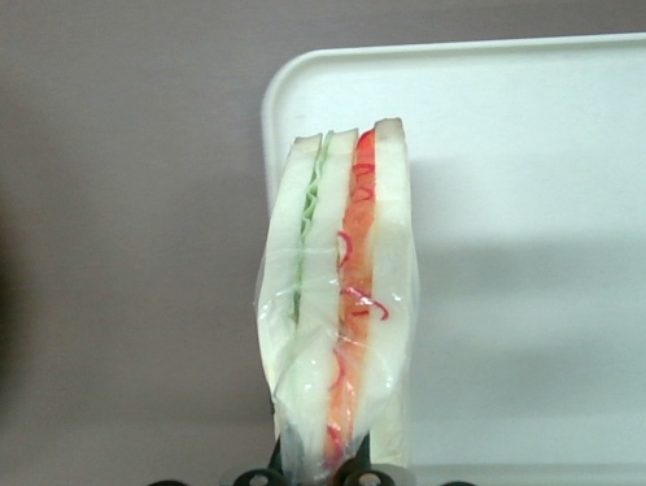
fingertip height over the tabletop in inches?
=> 6 in
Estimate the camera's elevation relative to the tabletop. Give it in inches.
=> 11 in
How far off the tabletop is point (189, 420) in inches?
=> 0 in
